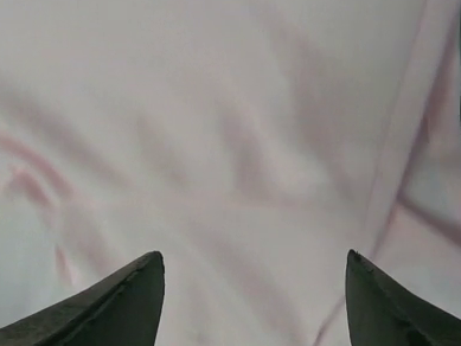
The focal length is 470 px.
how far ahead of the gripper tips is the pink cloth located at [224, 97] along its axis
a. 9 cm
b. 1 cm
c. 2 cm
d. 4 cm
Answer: a. 9 cm
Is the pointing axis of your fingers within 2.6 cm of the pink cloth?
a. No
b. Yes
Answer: b. Yes
